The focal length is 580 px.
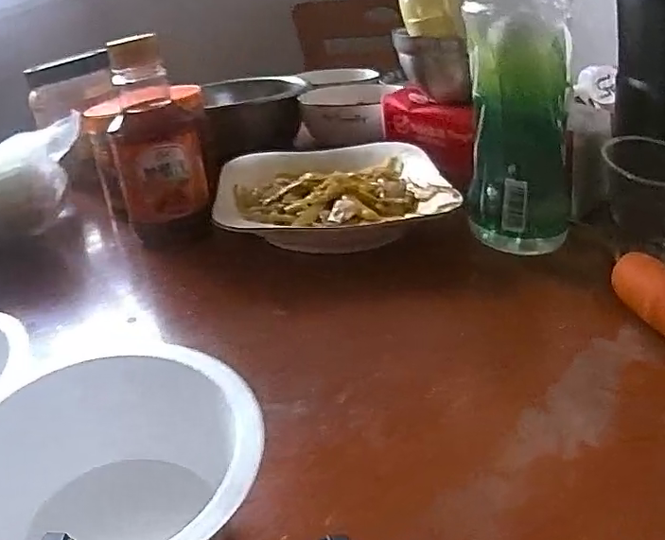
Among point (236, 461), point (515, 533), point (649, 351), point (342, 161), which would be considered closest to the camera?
point (236, 461)

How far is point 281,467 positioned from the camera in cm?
21.9

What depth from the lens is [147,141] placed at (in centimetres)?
37.3

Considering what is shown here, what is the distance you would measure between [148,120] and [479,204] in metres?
0.22

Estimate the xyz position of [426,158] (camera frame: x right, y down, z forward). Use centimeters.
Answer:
(7.4, -8.7, 44.4)

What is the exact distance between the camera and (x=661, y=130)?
0.34 metres

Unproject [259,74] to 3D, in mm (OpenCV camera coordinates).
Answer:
(-161, -498, 1413)

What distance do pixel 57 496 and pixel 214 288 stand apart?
17.7cm

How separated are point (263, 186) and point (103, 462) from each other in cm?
28.1

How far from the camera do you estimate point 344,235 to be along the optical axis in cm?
36.3

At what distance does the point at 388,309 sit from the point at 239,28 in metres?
1.23

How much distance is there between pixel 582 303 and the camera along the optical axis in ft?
1.05

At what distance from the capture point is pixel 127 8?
1.25 meters

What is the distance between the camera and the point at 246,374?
27.2 centimetres

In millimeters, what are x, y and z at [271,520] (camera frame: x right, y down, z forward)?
(-20, 90, 196)

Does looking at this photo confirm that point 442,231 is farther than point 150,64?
Yes

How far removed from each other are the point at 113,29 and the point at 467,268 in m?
1.23

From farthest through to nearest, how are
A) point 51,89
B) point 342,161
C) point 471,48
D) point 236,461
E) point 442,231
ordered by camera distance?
point 51,89 → point 342,161 → point 442,231 → point 471,48 → point 236,461

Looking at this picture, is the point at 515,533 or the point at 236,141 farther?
the point at 236,141

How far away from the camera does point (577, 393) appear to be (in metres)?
0.25

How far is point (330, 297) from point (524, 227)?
13.4cm

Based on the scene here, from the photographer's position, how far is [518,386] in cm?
25.8

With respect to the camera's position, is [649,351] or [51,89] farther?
[51,89]
